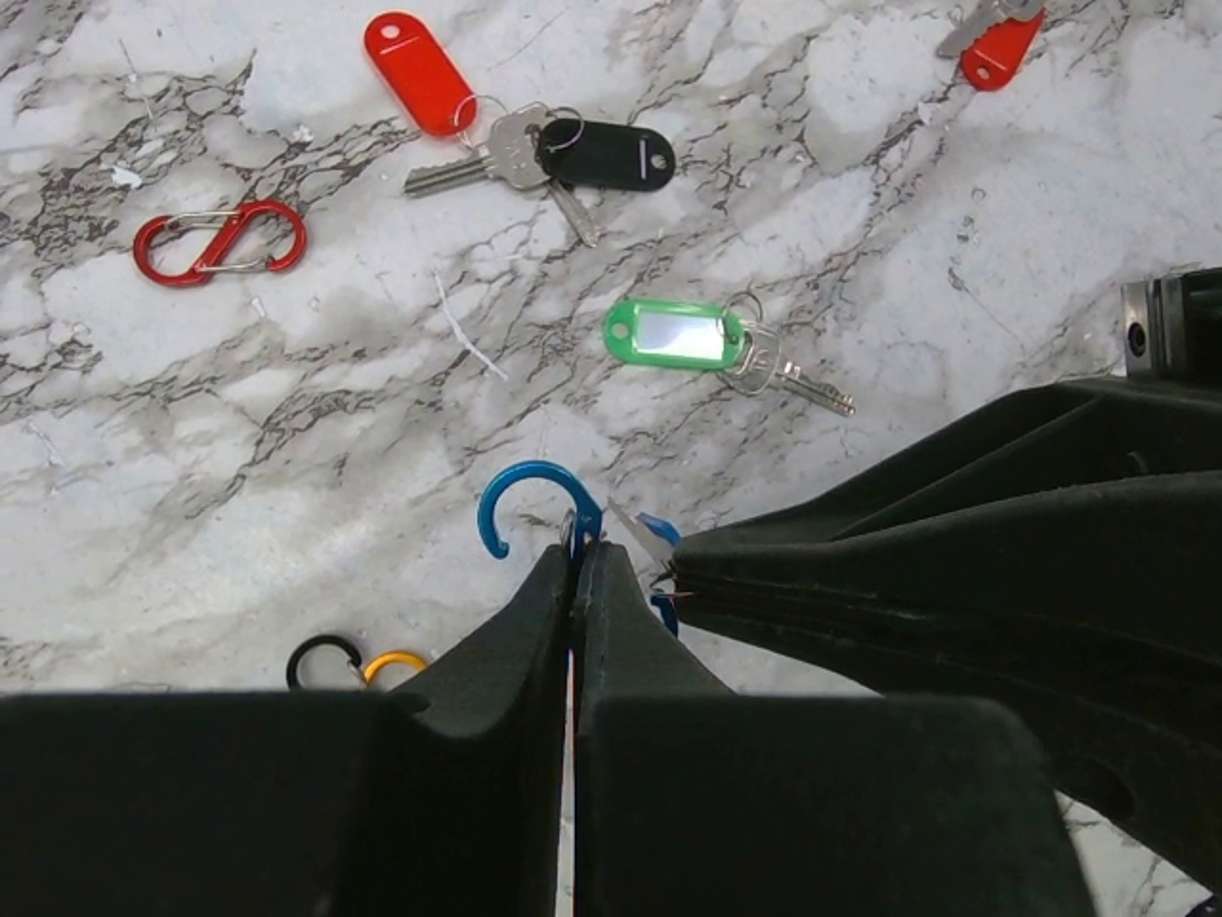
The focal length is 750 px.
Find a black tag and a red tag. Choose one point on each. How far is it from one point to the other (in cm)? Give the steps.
Black tag: at (596, 153), depth ~ 25.4 cm
Red tag: at (430, 86), depth ~ 24.7 cm
Offset in the image plane ~ 5.8 cm
Depth offset = 25.4 - 24.7 = 0.7 cm
Total distance = sqrt(offset in the image plane**2 + depth offset**2) = sqrt(5.8**2 + 0.7**2) = 5.8 cm
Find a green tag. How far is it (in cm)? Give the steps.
Position in the image: (646, 333)
Edges: (603, 330), (744, 339)
Size in pixels = sqrt((744 - 603)**2 + (339 - 330)**2) = 141 px
Actual size ~ 4.9 cm
Depth = focal length * actual size / size in pixels = 750 * 4.9 / 141 = 26.1 cm
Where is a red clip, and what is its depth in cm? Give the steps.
Position in the image: (231, 224)
Edges: (136, 257), (304, 230)
Size in pixels = sqrt((304 - 136)**2 + (257 - 230)**2) = 170 px
Actual size ~ 5.1 cm
Depth = focal length * actual size / size in pixels = 750 * 5.1 / 170 = 22.5 cm
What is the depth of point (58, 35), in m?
0.233
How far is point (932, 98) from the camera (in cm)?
28.3
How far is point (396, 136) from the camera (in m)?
0.248
